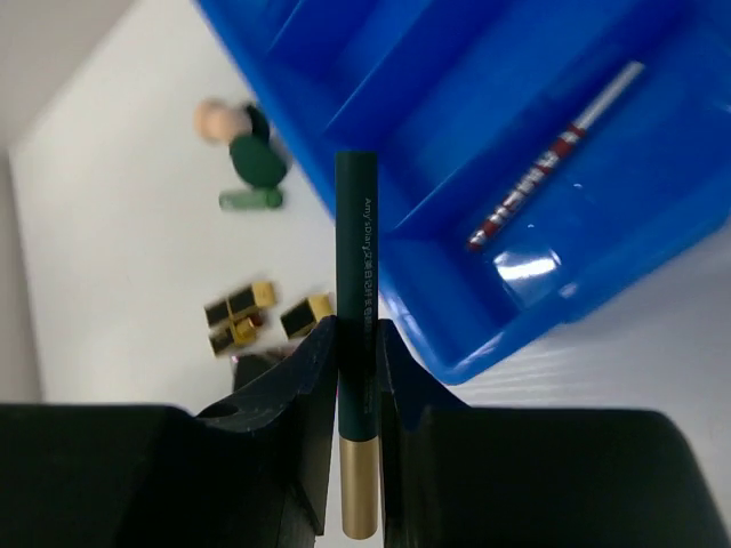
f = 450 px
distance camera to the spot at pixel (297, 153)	26.5 centimetres
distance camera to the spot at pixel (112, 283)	57.9 centimetres
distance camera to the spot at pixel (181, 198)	48.3 centimetres
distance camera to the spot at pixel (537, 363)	27.0 centimetres
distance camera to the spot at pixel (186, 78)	47.1 centimetres
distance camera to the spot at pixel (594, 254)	24.8 centimetres
